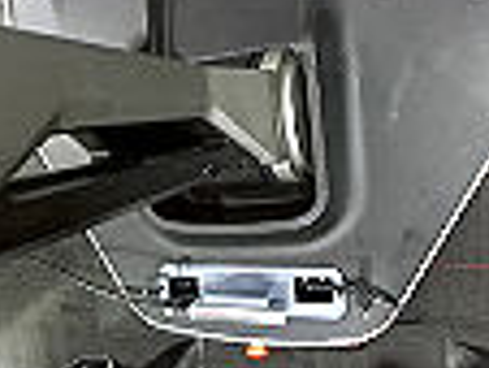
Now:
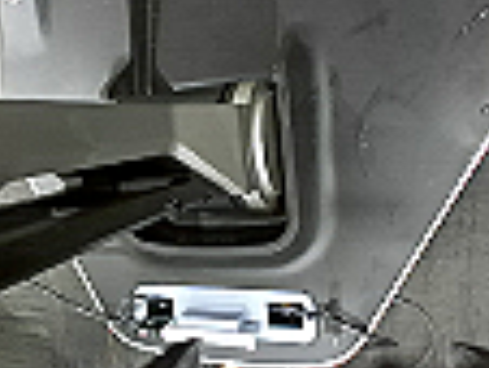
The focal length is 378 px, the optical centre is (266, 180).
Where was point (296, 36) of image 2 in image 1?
[321, 3]
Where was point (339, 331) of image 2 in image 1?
[371, 304]
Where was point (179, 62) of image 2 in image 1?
[199, 37]
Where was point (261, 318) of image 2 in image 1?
[289, 295]
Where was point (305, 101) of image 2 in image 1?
[331, 71]
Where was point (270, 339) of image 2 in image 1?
[299, 314]
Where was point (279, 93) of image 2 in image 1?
[305, 62]
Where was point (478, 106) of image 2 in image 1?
out of view
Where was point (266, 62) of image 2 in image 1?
[291, 32]
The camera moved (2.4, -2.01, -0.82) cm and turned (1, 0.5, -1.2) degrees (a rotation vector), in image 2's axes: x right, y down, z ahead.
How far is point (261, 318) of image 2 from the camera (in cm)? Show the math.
Same point in image 1: (289, 295)
Lens distortion: small
Without the rotation = (289, 295) rotated by (-1, -0.5, 1.2) degrees = (283, 303)
Parallax in x = 283 - 261 = 22 px
Pixels from centre = 283 - 266 = 17 px
Depth = (focal length * move right - pixels from centre * move ahead) / parallax = (378 * 2.4 - 17 * (-0.82)) / 22 = (907.2 - (-13.94)) / 22 = 921.14 / 22 = 41.9 cm
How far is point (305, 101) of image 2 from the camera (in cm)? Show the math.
Same point in image 1: (331, 71)
Lens distortion: small
Without the rotation = (331, 71) rotated by (-1, -0.5, 1.2) degrees = (329, 80)
Parallax in x = 329 - 305 = 24 px
Pixels from centre = 329 - 266 = 63 px
Depth = (focal length * move right - pixels from centre * move ahead) / parallax = (378 * 2.4 - 63 * (-0.82)) / 24 = (907.2 - (-51.66)) / 24 = 958.86 / 24 = 40.0 cm
